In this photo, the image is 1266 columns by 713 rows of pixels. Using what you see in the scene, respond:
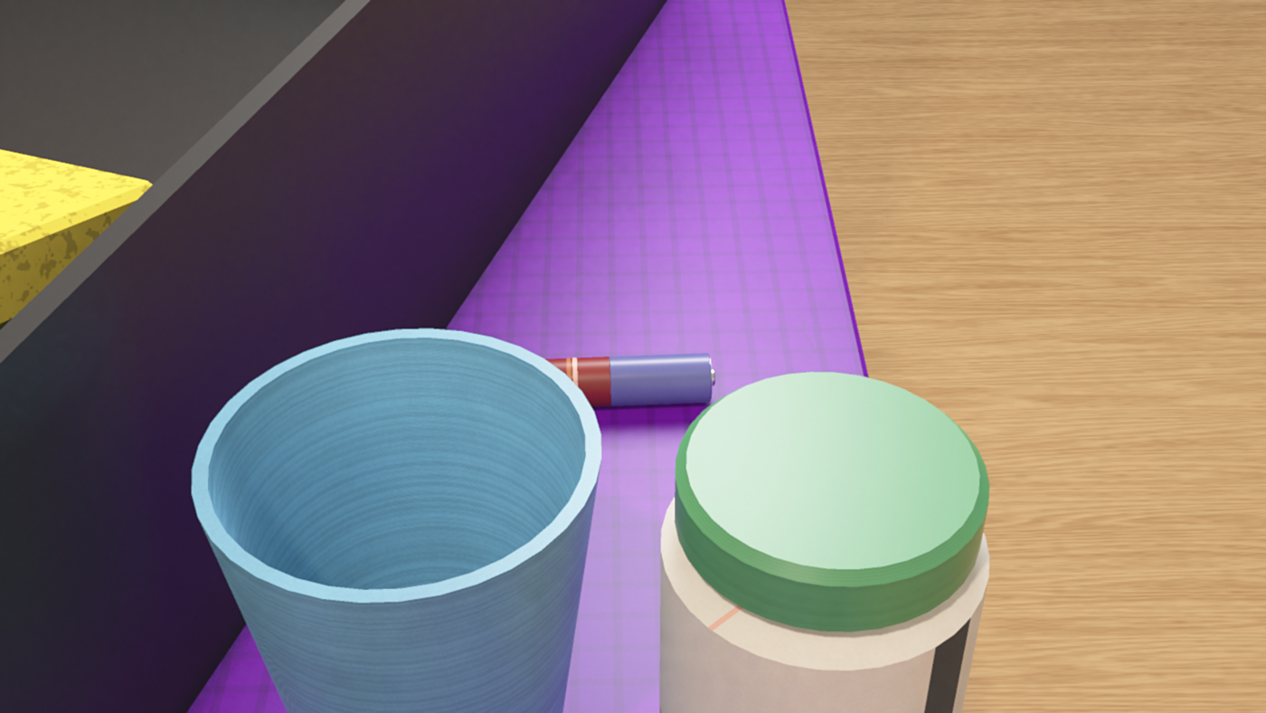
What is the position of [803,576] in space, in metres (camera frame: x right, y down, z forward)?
(0.028, 0.036, 0.253)

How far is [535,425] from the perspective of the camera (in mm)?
323

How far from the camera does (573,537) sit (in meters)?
0.286

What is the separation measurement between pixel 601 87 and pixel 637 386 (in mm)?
188

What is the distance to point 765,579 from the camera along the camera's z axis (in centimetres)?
25.6

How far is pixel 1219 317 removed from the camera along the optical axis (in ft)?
6.180

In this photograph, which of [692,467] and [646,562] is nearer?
[692,467]

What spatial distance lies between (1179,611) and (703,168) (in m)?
1.132

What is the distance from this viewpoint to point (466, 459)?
1.111 feet

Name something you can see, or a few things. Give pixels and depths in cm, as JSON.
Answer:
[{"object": "jar", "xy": [822, 553], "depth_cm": 25.5}]

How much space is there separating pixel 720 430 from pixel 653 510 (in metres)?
0.135

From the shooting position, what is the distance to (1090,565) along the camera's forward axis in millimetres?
1556

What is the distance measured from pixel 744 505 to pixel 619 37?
1.204 ft

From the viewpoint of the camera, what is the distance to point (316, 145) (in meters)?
0.370

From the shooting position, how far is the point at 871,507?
264 millimetres

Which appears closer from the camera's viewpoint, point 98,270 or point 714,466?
point 714,466

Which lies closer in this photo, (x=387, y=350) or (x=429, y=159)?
(x=387, y=350)

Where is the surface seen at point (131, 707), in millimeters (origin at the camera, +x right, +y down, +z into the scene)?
(-109, 76, 335)
